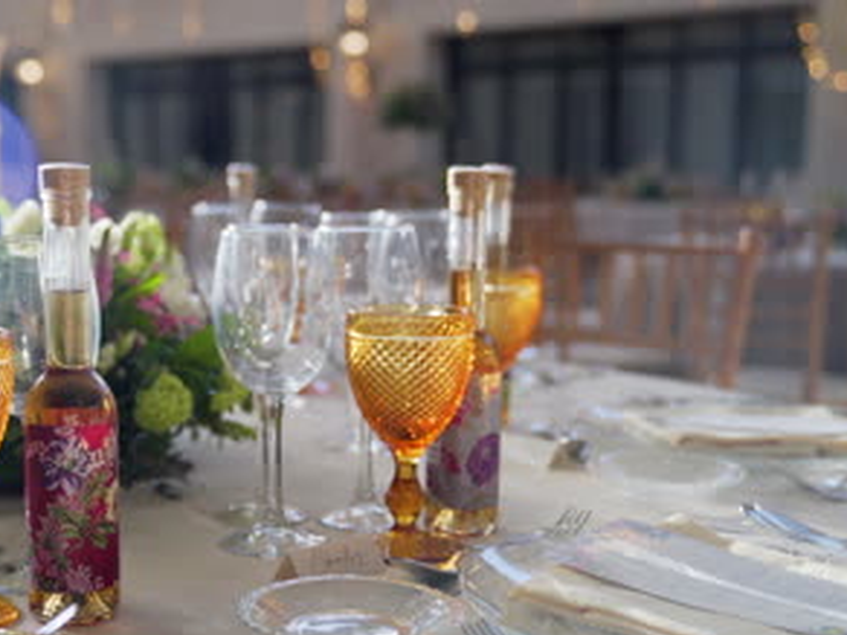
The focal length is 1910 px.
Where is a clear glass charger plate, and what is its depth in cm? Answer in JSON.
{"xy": [767, 430], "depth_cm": 143.6}
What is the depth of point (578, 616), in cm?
102.5
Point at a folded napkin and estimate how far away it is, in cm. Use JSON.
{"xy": [732, 604], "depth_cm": 103.2}
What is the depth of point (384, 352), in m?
1.187
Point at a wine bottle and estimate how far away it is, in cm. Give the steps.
Position in the image: (71, 421)
Opposite edges: (65, 166), (76, 619)
Size in pixels = √((76 - 65)² + (619 - 166)²) = 453 px
Real size ≈ 25.3 cm
Distance from the camera = focal length × real size / size in pixels = 1910 × 25.3 / 453 = 106.7 cm
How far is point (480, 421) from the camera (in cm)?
124.2
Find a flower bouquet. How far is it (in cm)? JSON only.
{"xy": [131, 366], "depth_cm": 134.5}
